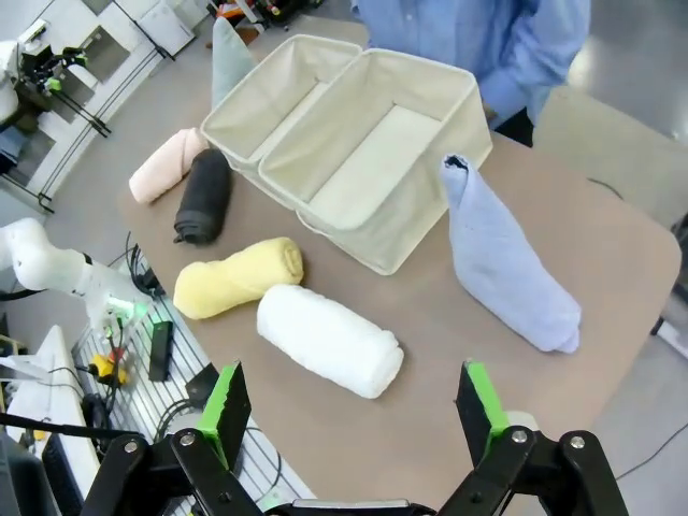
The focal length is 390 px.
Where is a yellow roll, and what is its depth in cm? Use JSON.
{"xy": [213, 287], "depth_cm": 60.2}
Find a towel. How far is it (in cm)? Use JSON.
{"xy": [498, 266], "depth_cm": 39.9}
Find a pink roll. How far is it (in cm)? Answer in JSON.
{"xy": [168, 163], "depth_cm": 81.8}
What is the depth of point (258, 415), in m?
0.557
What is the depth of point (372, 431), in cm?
48.3
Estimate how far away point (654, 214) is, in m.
1.212
